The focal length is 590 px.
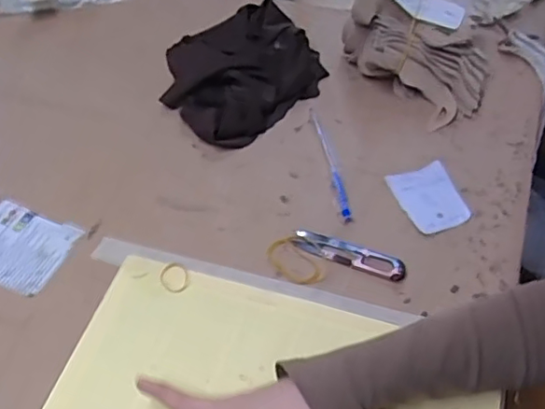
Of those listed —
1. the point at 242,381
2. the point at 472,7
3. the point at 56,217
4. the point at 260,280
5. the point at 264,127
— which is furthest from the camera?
the point at 472,7

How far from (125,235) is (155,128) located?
0.127 metres

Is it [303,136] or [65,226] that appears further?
[303,136]

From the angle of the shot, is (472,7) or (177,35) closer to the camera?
(177,35)

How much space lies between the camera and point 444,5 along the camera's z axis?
59.1cm

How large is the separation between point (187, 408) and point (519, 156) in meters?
0.375

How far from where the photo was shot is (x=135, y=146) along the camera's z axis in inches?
22.67

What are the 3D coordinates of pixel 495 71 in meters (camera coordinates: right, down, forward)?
(0.228, -0.135, 0.611)

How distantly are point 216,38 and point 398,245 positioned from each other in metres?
0.299

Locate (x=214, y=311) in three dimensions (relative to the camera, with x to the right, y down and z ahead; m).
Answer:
(-0.046, 0.086, 0.466)

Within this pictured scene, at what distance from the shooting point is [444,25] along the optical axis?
57.0 centimetres

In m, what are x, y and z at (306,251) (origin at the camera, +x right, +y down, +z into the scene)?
(0.029, 0.040, 0.494)

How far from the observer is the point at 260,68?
2.000 ft

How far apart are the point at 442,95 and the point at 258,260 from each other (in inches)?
9.95

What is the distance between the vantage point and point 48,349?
44.5 cm

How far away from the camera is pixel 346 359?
35.5cm

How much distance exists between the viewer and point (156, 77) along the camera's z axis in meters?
0.608

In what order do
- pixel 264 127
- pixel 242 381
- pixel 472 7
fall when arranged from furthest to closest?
pixel 472 7 → pixel 264 127 → pixel 242 381

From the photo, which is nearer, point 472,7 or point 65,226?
point 65,226

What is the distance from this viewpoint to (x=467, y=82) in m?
0.579

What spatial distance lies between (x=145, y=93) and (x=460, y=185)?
0.319 metres

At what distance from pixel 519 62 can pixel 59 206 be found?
1.568 ft

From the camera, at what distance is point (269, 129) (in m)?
0.584
